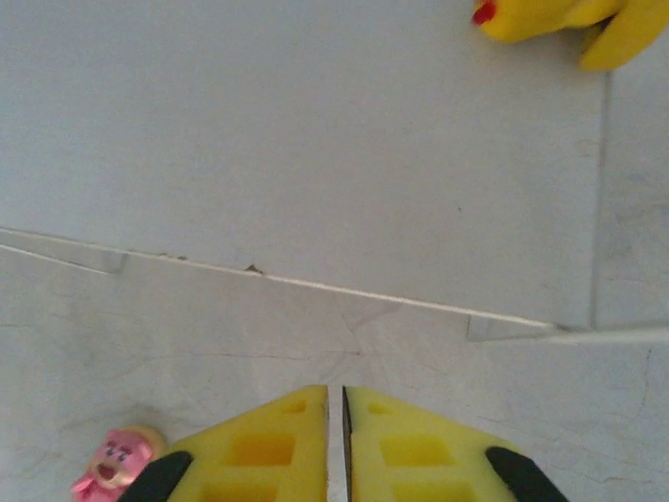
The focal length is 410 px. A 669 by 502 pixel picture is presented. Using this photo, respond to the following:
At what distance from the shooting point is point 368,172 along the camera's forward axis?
0.146m

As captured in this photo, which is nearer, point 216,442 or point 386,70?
point 216,442

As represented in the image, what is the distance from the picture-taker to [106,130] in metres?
0.165

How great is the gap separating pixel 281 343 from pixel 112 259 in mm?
158

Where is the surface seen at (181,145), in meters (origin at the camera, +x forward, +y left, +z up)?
(0.159, 0.057, 0.041)

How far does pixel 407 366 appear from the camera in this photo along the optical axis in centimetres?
28.5

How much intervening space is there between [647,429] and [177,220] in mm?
304

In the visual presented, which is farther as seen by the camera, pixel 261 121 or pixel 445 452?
pixel 261 121

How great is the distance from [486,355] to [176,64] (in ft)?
0.824

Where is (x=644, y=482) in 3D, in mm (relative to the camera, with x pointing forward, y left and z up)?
(251, -194, -142)

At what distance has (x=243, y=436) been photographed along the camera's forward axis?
0.227 feet

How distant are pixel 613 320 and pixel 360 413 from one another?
0.271 metres

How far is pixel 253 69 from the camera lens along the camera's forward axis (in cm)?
16.2

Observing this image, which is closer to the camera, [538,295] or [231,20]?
[538,295]

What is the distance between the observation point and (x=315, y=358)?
11.58 inches

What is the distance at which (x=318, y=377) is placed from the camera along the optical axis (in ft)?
0.955

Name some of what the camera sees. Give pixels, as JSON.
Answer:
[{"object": "yellow duck", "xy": [544, 16]}]

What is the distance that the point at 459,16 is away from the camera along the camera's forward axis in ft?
0.505
